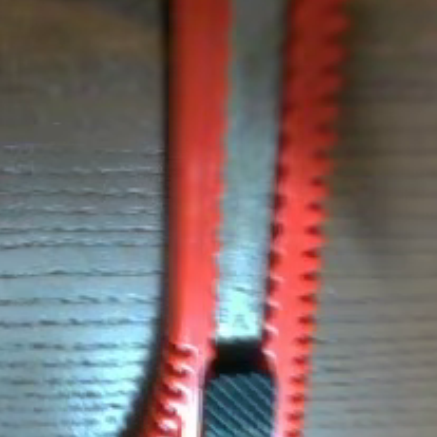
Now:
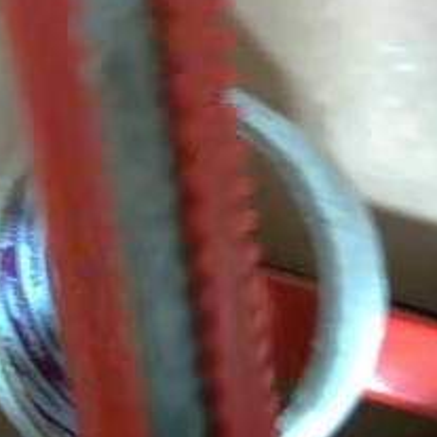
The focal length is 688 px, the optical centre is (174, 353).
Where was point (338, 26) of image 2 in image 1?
out of view
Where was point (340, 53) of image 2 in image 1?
out of view
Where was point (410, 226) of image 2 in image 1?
out of view
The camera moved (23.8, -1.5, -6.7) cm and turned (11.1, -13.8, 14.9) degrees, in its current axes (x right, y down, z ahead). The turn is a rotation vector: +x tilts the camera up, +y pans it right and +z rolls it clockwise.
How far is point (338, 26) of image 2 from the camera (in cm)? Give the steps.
In image 1: out of view, so can't triangulate
Depth ~ 17.2 cm
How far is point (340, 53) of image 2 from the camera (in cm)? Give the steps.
In image 1: out of view, so can't triangulate
Depth ~ 17.3 cm
